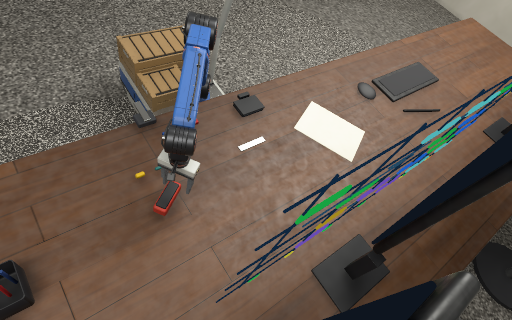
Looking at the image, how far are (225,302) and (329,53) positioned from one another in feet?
9.498

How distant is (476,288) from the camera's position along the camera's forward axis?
442 mm

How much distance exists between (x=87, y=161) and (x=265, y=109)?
0.817 meters

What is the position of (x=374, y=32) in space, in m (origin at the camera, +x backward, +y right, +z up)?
(-3.781, 1.415, 1.523)

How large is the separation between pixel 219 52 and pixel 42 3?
151.8 centimetres

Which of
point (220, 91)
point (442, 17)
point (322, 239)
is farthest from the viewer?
point (442, 17)

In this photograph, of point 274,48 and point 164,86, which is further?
point 274,48

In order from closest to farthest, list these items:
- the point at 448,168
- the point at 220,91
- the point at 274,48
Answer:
the point at 448,168 < the point at 220,91 < the point at 274,48

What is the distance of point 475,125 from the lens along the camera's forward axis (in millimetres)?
1929

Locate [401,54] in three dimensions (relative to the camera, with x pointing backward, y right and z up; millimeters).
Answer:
(-2183, 1003, 727)

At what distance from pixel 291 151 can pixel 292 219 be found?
33.8 cm

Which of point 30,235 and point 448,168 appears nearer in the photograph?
point 30,235

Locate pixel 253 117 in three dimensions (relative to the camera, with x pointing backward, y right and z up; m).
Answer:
(-1.513, -0.012, 0.203)

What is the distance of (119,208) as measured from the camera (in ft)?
3.654

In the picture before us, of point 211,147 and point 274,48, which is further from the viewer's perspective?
point 274,48

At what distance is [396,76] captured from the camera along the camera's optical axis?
196.7 cm

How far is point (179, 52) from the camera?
6.805 ft

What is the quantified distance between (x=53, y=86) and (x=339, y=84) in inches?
76.70

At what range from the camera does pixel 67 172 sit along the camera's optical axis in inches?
44.87

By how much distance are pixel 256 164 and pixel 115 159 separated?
22.13 inches

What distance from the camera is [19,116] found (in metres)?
2.033

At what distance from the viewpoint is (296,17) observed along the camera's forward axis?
3.535 m

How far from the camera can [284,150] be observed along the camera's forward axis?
1.447 metres
